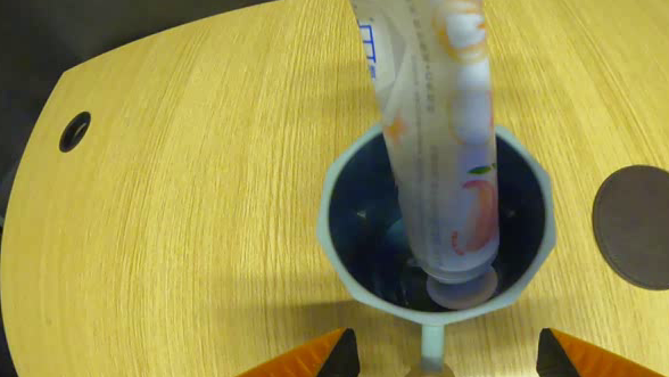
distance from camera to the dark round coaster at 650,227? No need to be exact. 18cm or so.
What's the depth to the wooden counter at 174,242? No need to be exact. Somewhere near 28cm.
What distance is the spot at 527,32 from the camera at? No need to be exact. About 28cm.
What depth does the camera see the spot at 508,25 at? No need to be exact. Maybe 29cm.
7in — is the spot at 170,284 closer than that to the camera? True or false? false
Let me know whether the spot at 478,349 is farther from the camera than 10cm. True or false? true
